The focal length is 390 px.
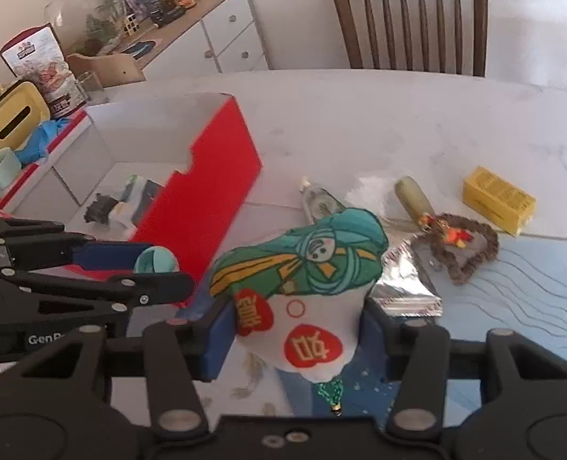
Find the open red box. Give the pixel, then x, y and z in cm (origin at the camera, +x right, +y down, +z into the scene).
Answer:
(210, 179), at (-7.4, -5.1, 39.8)

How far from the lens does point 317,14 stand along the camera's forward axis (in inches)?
46.62

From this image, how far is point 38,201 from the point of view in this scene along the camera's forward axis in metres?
0.479

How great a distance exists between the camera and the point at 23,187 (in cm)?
45.2

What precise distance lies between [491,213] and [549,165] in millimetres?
121

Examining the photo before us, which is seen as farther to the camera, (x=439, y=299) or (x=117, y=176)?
(x=117, y=176)

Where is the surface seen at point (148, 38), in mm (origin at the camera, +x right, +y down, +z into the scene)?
(-370, -513, 950)

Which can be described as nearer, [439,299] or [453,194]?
[439,299]

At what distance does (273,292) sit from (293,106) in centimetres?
48.2

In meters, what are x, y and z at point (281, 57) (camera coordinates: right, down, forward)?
(-0.010, -0.627, 1.362)

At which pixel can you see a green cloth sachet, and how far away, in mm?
(301, 270), 133 mm

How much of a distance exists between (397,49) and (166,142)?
0.899 meters

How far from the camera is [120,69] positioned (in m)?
0.823

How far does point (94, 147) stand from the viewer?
557mm

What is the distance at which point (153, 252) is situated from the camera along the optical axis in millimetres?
237

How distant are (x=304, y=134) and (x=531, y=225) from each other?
0.307 m

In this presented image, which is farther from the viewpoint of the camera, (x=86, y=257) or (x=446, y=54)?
(x=446, y=54)

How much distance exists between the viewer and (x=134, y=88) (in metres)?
0.797

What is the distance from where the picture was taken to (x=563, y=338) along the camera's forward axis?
261 millimetres
